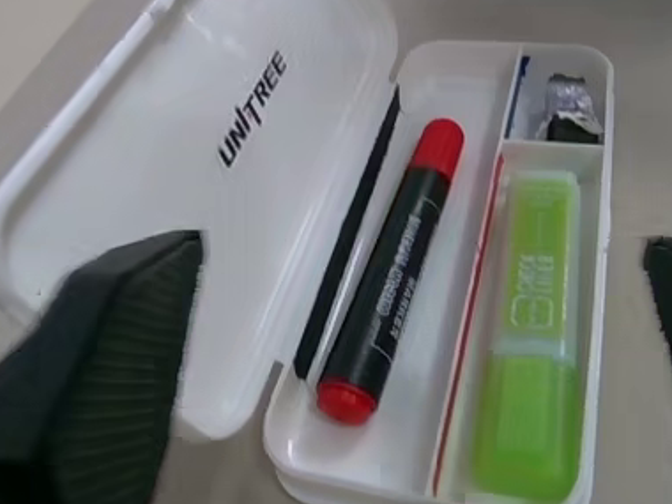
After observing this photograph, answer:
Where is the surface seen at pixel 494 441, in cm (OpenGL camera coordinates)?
(4.4, -5.2, -19.4)

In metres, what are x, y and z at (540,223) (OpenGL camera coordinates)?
(0.071, 0.010, -0.237)

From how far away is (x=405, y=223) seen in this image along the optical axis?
246 mm

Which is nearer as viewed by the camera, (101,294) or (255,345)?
(101,294)

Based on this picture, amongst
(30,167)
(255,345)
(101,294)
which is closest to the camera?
(101,294)

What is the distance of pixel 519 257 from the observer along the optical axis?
0.758 ft

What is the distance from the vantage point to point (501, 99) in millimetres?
286

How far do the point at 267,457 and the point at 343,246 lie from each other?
0.077 meters

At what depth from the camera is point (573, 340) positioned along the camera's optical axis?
210 mm

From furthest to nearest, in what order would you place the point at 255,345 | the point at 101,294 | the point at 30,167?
the point at 255,345 > the point at 30,167 > the point at 101,294

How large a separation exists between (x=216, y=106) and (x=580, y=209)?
0.433ft

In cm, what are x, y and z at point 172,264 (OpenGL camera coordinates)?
(-2.1, -0.1, -9.1)

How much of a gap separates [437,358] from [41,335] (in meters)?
0.167

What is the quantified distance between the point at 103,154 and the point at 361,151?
12.5cm

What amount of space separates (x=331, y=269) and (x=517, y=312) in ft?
0.216

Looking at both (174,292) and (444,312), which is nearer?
(174,292)

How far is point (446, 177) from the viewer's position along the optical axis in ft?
0.855

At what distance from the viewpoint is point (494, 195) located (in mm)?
255

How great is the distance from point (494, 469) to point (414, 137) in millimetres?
140

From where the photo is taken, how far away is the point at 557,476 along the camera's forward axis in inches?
7.32

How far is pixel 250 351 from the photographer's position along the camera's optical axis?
0.714 ft

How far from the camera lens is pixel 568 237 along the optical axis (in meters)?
0.234

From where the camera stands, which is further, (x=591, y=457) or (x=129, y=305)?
(x=591, y=457)
